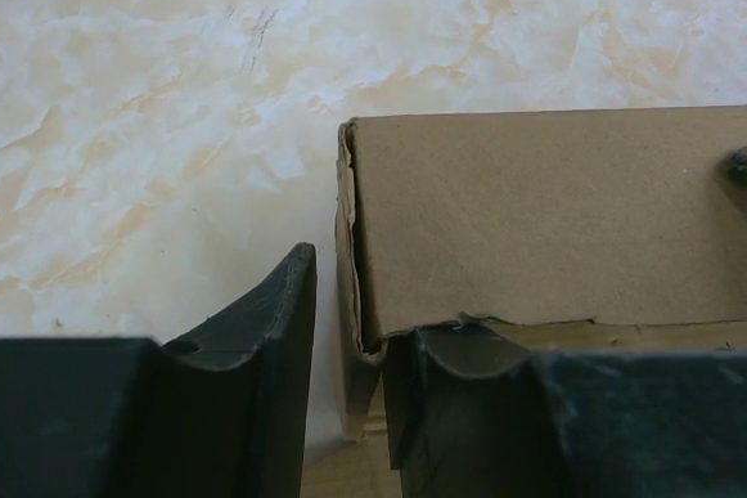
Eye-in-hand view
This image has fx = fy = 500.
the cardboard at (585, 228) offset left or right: 46 mm to the right
